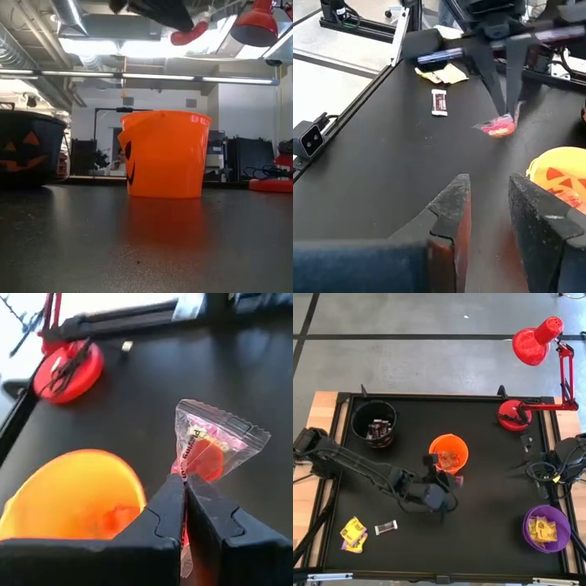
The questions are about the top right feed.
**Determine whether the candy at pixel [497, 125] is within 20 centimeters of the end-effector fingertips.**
yes

